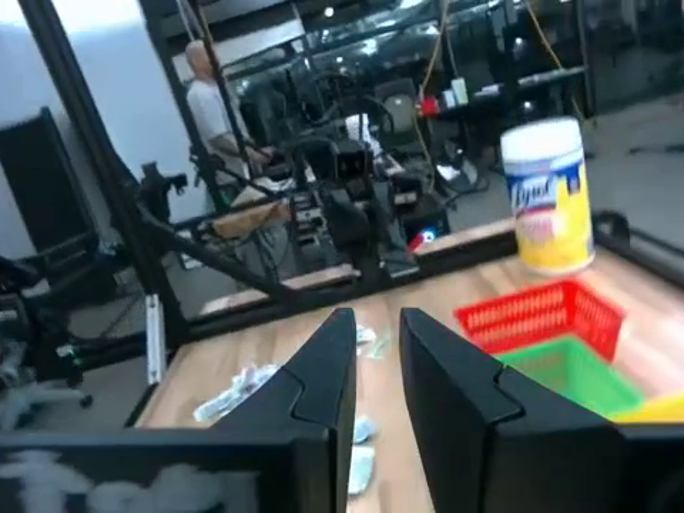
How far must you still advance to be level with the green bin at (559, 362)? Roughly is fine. 29 centimeters
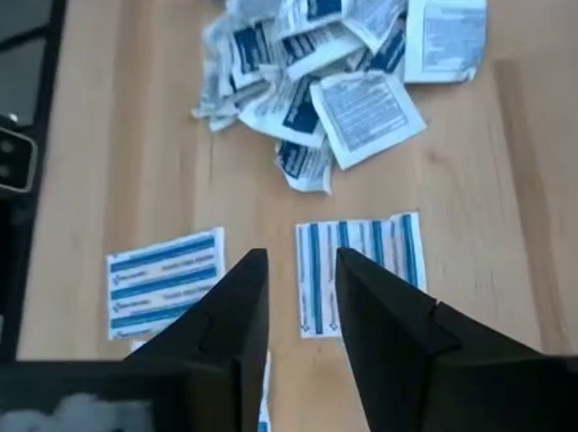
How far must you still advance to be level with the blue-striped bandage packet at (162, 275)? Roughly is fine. 14 centimeters
